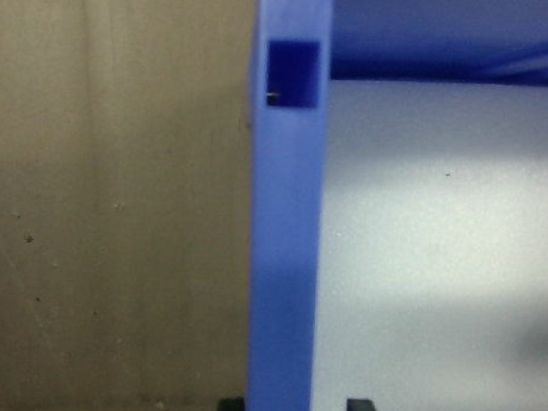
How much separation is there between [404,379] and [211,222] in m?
0.106

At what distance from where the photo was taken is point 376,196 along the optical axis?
222 mm

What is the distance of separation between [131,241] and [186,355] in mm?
52

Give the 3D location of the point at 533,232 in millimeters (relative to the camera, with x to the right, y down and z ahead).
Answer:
(105, 11, 228)

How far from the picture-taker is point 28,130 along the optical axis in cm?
21.0

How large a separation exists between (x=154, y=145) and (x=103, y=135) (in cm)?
2.0

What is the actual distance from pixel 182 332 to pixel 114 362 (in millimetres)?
31

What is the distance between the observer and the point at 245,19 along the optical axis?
21.0cm

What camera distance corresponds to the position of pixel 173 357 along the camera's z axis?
0.736 ft

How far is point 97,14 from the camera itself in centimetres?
20.6

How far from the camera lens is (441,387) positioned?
0.770 feet

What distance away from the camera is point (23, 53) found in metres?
0.206

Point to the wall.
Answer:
[283, 246]

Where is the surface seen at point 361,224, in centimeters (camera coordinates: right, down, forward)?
(3.5, 0.8, 22.3)

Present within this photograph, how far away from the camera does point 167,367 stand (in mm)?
225
